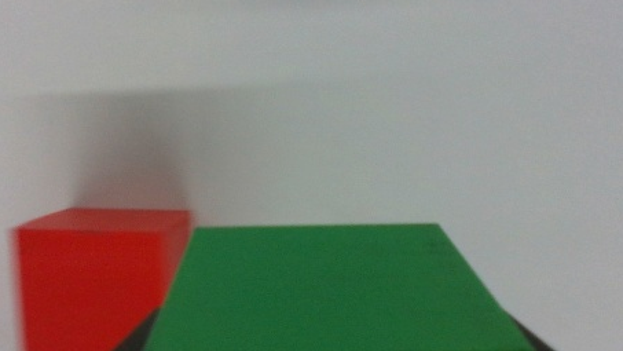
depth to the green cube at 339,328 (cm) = 8.9
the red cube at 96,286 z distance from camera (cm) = 18.4
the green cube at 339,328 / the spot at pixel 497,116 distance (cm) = 17.8
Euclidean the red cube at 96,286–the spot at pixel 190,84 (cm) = 9.3
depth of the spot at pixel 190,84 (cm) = 24.5
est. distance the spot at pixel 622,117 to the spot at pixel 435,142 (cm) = 7.1
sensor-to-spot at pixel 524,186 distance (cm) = 24.7
